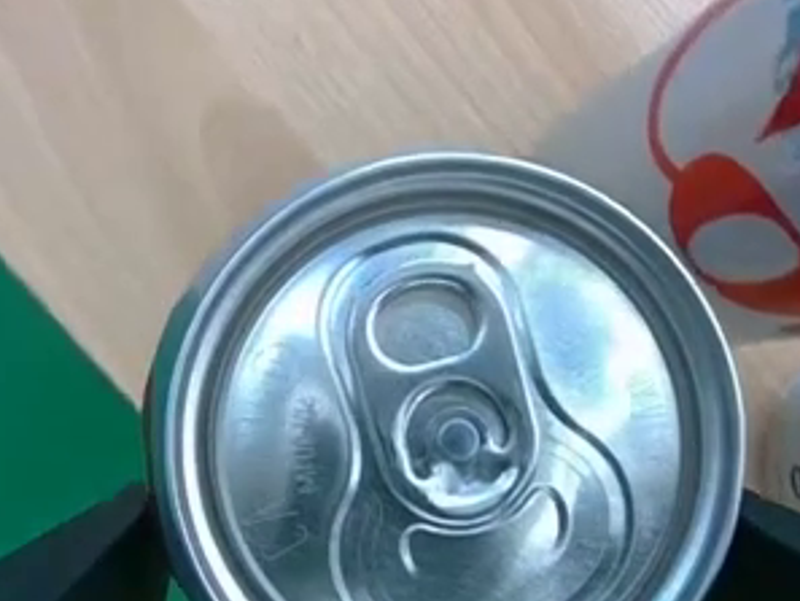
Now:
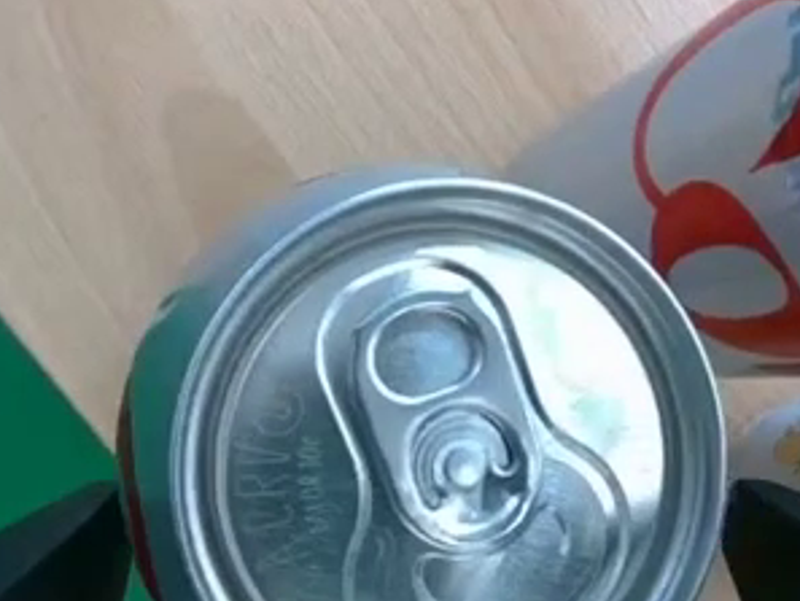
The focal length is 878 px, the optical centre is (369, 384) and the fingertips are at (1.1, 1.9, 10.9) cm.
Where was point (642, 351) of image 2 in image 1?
[656, 315]
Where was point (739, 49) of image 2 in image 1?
[741, 26]
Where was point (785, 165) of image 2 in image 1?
[789, 133]
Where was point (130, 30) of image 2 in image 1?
[164, 46]
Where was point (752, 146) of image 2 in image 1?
[757, 118]
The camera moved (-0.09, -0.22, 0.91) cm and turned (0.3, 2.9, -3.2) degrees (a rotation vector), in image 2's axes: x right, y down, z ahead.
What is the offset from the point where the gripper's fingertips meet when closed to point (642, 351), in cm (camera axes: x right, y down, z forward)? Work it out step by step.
Match in image 1: (656, 315)
Lens distortion: small
Without the rotation = (656, 315) rotated by (-0.3, -2.9, 3.2) degrees = (611, 335)
Parallax in x = 611 − 642 = -31 px
Pixels from centre = 611 − 369 = 242 px
Depth = (focal length × move right − pixels from centre × move ahead) / parallax = (878 × (-0.09) − 242 × 0.91) / (-31) = (-79.02 − 220.22) / (-31) = -299.24 / (-31) = 9.7 cm
Right of the camera = (x − centre x) × depth / focal length = (642 − 369) × 9.7 / 878 = 3.0 cm
Down from the camera = (y − centre y) × depth / focal length = (351 − 384) × 9.7 / 878 = -0.4 cm
Offset = (right, down, depth) − fingertips = (3.0, -0.4, 9.7) − (1.1, 1.9, 10.9) = (1.9, -2.3, -1.2) cm
Between the fingers? no
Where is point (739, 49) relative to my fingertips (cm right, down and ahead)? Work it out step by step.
Match in image 1: (741, 26)
Lens distortion: small
Without the rotation = (741, 26) rotated by (-0.3, -2.9, 3.2) degrees = (708, 58)
Parallax in x = 708 − 739 = -31 px
Pixels from centre = 708 − 369 = 339 px
Depth = (focal length × move right − pixels from centre × move ahead) / parallax = (878 × (-0.09) − 339 × 0.91) / (-31) = (-79.02 − 308.49) / (-31) = -387.51 / (-31) = 12.5 cm
Right of the camera = (x − centre x) × depth / focal length = (739 − 369) × 12.5 / 878 = 5.3 cm
Down from the camera = (y − centre y) × depth / focal length = (49 − 384) × 12.5 / 878 = -4.8 cm
Offset = (right, down, depth) − fingertips = (5.3, -4.8, 12.5) − (1.1, 1.9, 10.9) = (4.2, -6.7, 1.6) cm
Between the fingers? no
